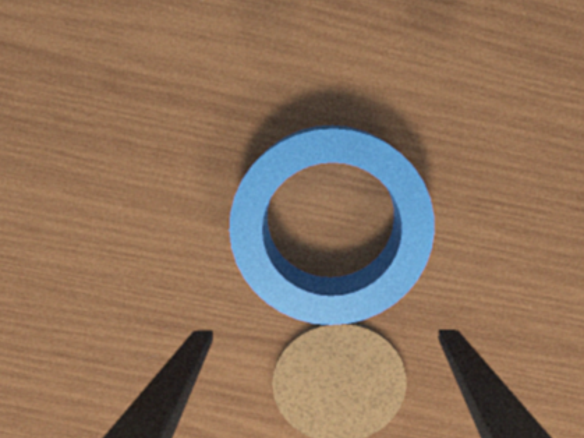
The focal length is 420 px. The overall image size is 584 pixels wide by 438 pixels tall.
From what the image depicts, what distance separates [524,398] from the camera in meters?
0.28

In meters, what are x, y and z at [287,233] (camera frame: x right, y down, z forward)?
(-0.001, 0.008, 0.253)

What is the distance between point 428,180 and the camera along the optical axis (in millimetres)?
238

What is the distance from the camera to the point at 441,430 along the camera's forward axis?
289mm

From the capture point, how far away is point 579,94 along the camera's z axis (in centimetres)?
21.7

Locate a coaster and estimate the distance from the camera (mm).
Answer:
[339, 381], 277 mm

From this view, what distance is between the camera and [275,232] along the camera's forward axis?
0.832ft

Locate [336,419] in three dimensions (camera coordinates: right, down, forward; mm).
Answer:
(31, 129, 286)

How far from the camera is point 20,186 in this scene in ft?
0.83

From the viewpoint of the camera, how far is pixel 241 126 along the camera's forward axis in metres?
0.23

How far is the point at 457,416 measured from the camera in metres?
0.28
